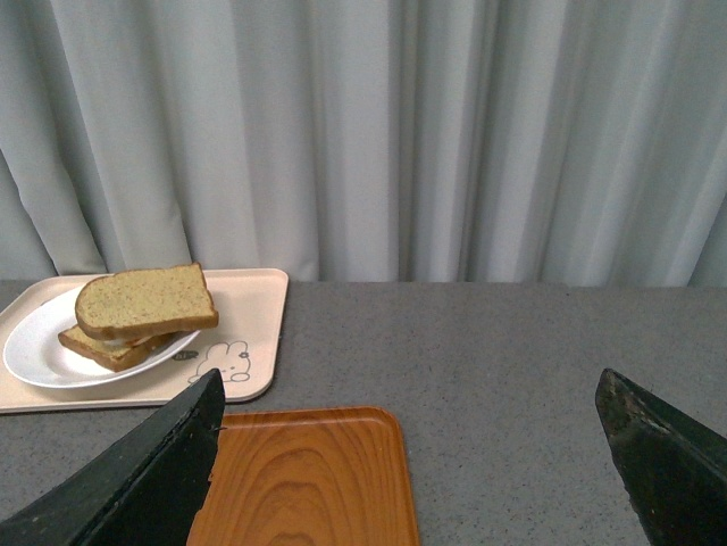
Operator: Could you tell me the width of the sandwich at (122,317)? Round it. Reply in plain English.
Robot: Roughly 10cm.
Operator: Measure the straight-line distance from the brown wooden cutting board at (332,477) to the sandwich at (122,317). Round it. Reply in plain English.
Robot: It's about 28cm.
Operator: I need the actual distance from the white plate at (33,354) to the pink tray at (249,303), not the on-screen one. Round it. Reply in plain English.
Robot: About 26cm apart.
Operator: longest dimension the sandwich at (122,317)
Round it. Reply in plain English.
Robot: Around 17cm long.
